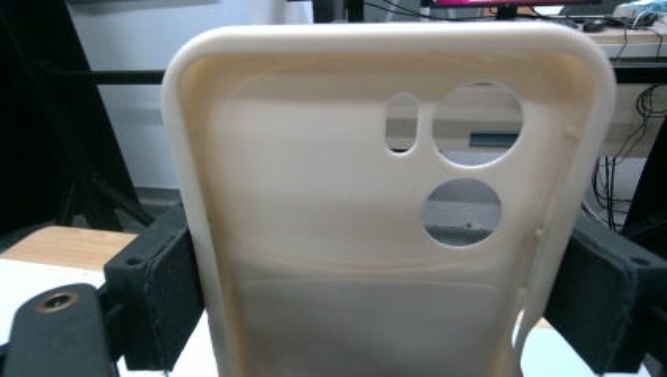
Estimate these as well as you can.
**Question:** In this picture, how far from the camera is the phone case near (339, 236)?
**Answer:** Roughly 76 millimeters.

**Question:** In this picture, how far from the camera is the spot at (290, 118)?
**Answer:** Roughly 65 millimeters.

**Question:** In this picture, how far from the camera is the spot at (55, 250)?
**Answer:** Roughly 500 millimeters.

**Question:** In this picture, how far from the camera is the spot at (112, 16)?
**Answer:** Roughly 1301 millimeters.

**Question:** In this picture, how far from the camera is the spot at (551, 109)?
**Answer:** Roughly 63 millimeters.

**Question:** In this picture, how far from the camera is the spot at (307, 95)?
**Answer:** Roughly 63 millimeters.

